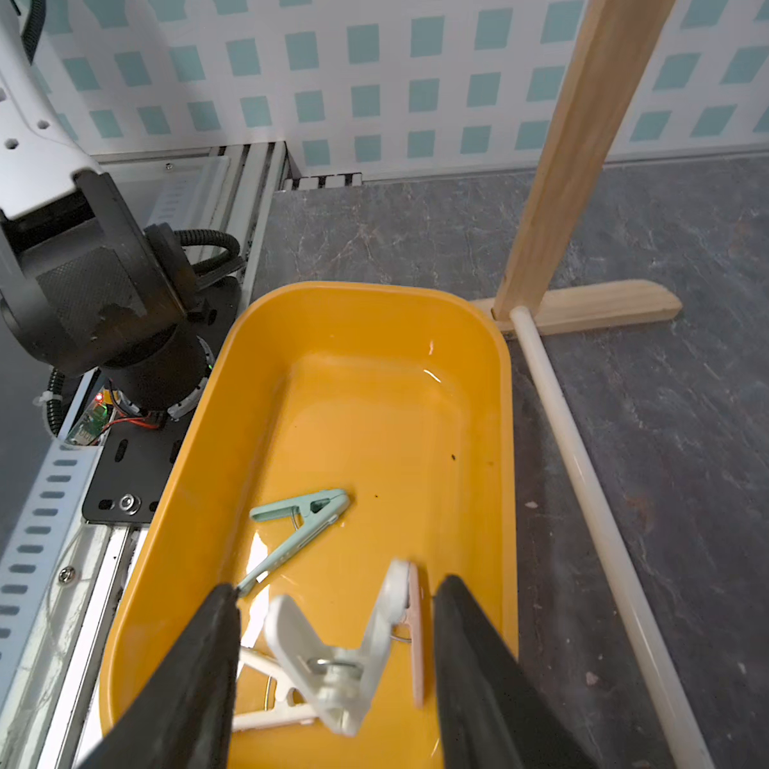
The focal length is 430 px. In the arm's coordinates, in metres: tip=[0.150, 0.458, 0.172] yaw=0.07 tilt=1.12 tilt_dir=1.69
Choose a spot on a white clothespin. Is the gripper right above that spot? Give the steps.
White clothespin: pixel (286, 714)
Spot straight below the gripper: (341, 637)
Gap right in the image ≈ -0.036 m
Gap up in the image ≈ -0.015 m
Image right, in the arm's axes = (cos(yaw), sin(yaw)) = (cos(0.07), sin(0.07)) = (0.998, 0.070)
Image up, in the arm's axes = (-sin(yaw), cos(yaw)) = (-0.070, 0.998)
Move = gap right · image right + gap up · image up = -0.036 · (0.998, 0.070) + (-0.015) · (-0.070, 0.998) = (-0.035, -0.017) m
Goal = tip + move = (0.150, 0.458) + (-0.035, -0.017) = (0.115, 0.441) m
Distance to move = √((-0.035)² + (-0.017)²) = 0.039 m
Lined up (within 0.02 m)? 0.039 ≥ 0.02, so no
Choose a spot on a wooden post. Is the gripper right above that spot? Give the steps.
Wooden post: pixel (564, 166)
Spot straight below the gripper: (341, 637)
Gap right in the image ≈ 0.115 m
Gap up in the image ≈ 0.192 m
Image right, in the arm's axes = (cos(yaw), sin(yaw)) = (cos(0.07), sin(0.07)) = (0.998, 0.070)
Image up, in the arm's axes = (-sin(yaw), cos(yaw)) = (-0.070, 0.998)
Move = gap right · image right + gap up · image up = 0.115 · (0.998, 0.070) + 0.192 · (-0.070, 0.998) = (0.101, 0.200) m
Goal = tip + move = (0.150, 0.458) + (0.101, 0.200) = (0.251, 0.658) m
Distance to move = √(0.101² + 0.200²) = 0.224 m
Lined up (within 0.02 m)? 0.224 ≥ 0.02, so no
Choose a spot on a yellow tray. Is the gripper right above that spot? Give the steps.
Yellow tray: pixel (359, 396)
Spot straight below the gripper: (341, 637)
Gap right in the image ≈ 0.005 m
Gap up in the image ≈ 0.154 m
Image right, in the arm's axes = (cos(yaw), sin(yaw)) = (cos(0.07), sin(0.07)) = (0.998, 0.070)
Image up, in the arm's axes = (-sin(yaw), cos(yaw)) = (-0.070, 0.998)
Move = gap right · image right + gap up · image up = 0.005 · (0.998, 0.070) + 0.154 · (-0.070, 0.998) = (-0.006, 0.154) m
Goal = tip + move = (0.150, 0.458) + (-0.006, 0.154) = (0.144, 0.612) m
Distance to move = √((-0.006)² + 0.154²) = 0.154 m
Lined up (within 0.02 m)? 0.154 ≥ 0.02, so no
